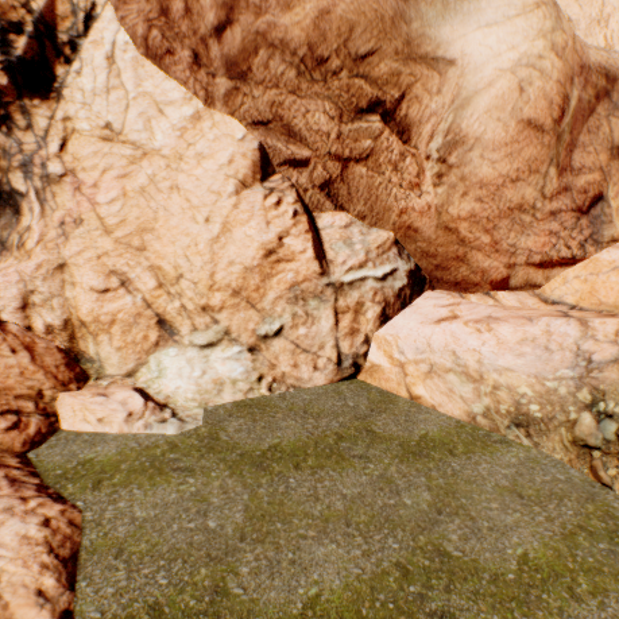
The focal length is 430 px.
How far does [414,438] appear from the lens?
825 centimetres

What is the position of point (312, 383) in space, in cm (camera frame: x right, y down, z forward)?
(9, 177, 1002)

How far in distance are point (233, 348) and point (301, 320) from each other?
1679mm

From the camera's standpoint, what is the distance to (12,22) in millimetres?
11443

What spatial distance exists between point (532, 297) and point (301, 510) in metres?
9.40

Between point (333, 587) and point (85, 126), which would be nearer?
point (333, 587)

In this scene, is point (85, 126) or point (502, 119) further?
point (85, 126)

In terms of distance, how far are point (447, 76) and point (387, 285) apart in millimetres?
5433

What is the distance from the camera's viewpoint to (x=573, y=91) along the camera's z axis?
10771 millimetres

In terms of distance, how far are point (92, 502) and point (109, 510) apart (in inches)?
13.2

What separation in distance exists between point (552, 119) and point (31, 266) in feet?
40.9

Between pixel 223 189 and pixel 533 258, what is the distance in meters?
8.48

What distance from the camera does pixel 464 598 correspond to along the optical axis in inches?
196

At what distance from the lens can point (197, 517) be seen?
5.97 meters

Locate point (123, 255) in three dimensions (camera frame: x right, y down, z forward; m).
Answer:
(-4.18, -1.17, 10.34)

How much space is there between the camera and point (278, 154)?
1191cm

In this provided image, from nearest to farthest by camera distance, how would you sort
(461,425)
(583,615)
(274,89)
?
1. (583,615)
2. (461,425)
3. (274,89)

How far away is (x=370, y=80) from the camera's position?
35.5 ft

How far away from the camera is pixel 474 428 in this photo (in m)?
8.70

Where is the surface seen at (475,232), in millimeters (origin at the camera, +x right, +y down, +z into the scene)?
(4499, -2032, 11512)

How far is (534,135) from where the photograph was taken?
34.5 feet

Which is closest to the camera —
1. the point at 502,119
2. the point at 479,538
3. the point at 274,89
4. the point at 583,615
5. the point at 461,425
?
the point at 583,615

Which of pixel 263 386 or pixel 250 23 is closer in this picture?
pixel 263 386
